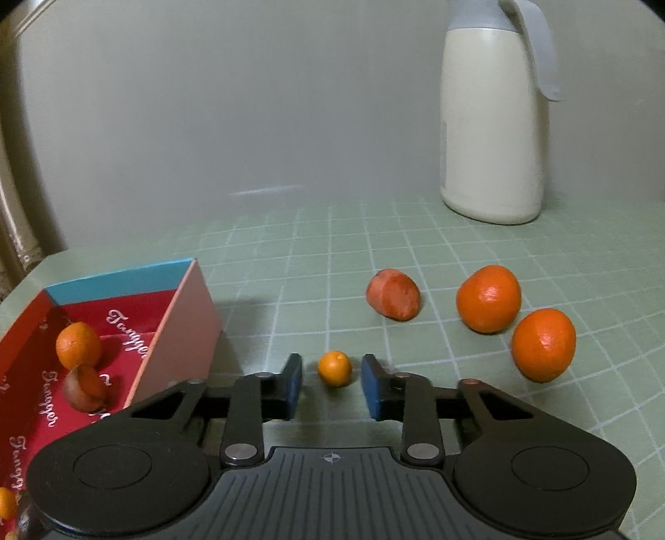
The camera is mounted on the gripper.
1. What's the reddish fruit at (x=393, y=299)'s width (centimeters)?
The reddish fruit at (x=393, y=299): about 3.8 centimeters.
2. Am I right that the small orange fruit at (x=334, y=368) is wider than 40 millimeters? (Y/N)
N
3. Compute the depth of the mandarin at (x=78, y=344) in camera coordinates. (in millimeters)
I'd estimate 164 millimeters.
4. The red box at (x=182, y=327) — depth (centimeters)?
It's roughly 15.1 centimeters from the lens.
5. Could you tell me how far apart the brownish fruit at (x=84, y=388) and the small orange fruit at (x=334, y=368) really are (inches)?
My estimate is 6.0 inches.
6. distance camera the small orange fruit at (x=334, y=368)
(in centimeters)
I'd say 15.5 centimeters.
